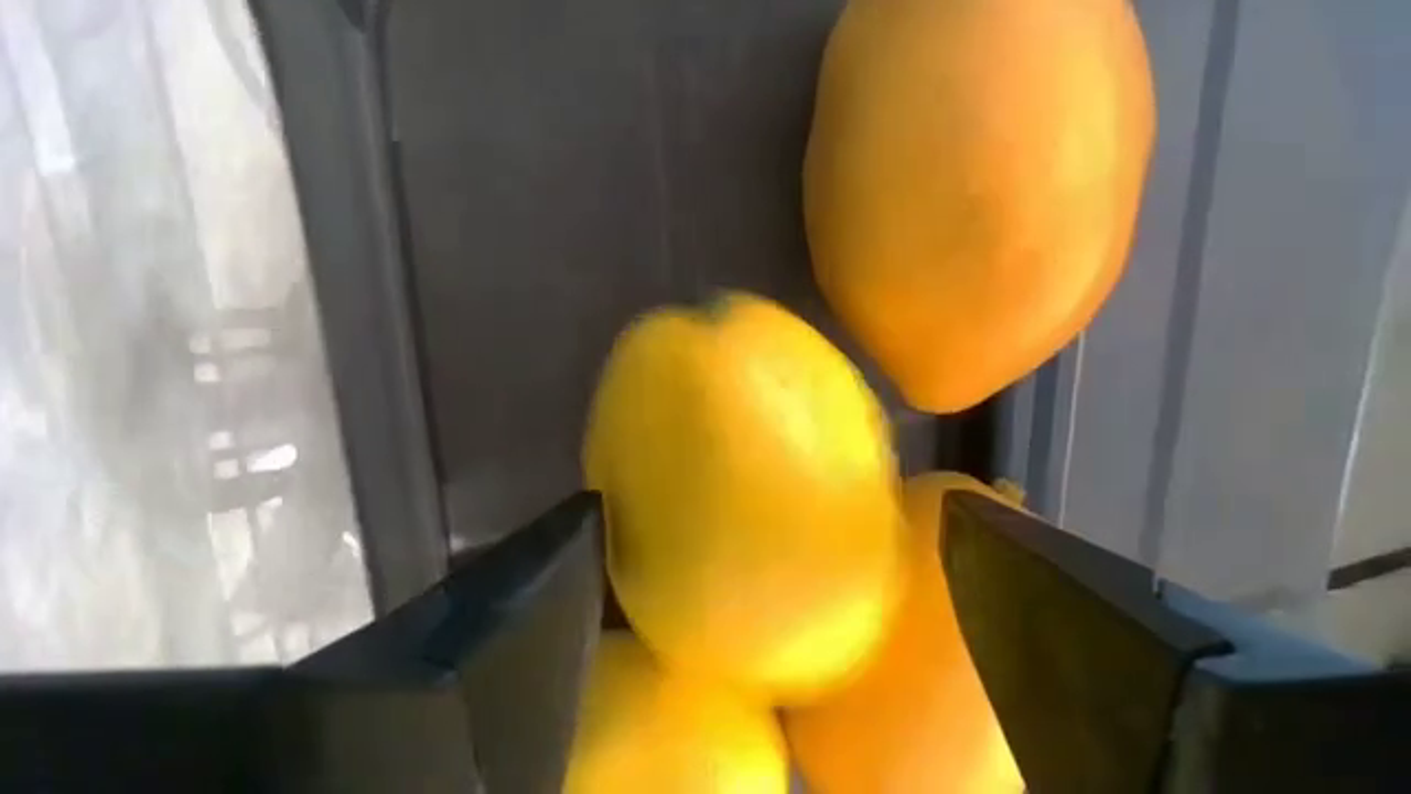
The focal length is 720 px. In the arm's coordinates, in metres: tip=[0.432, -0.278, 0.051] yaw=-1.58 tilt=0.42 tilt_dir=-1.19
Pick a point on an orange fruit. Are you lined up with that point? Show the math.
Orange fruit: at (982, 201)
Going straight down, the gripper lands at: (786, 520)
Error right in the image ≈ 0.027 m
Error up in the image ≈ 0.047 m
Image right, in the arm's axes = (cos(yaw), sin(yaw)) = (cos(-1.58), sin(-1.58)) = (-0.009, -1.000)
Image up, in the arm's axes = (-sin(yaw), cos(yaw)) = (1.000, -0.009)
Move = error right · image right + error up · image up = 0.027 · (-0.009, -1.000) + 0.047 · (1.000, -0.009) = (0.047, -0.027) m
Goal = tip + move = (0.432, -0.278) + (0.047, -0.027) = (0.479, -0.305) m
Length of the move = √(0.047² + (-0.027)²) = 0.054 m
Lined up (within 0.02 m)? 0.054 ≥ 0.02, so no
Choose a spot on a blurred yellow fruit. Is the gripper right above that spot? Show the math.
Blurred yellow fruit: at (739, 497)
Going straight down, the gripper lands at: (786, 520)
Error right in the image ≈ -0.010 m
Error up in the image ≈ 0.007 m
Image right, in the arm's axes = (cos(yaw), sin(yaw)) = (cos(-1.58), sin(-1.58)) = (-0.009, -1.000)
Image up, in the arm's axes = (-sin(yaw), cos(yaw)) = (1.000, -0.009)
Move = error right · image right + error up · image up = -0.010 · (-0.009, -1.000) + 0.007 · (1.000, -0.009) = (0.007, 0.010) m
Goal = tip + move = (0.432, -0.278) + (0.007, 0.010) = (0.439, -0.268) m
Length of the move = √(0.007² + 0.010²) = 0.012 m
Lined up (within 0.02 m)? 0.012 < 0.02, so yes
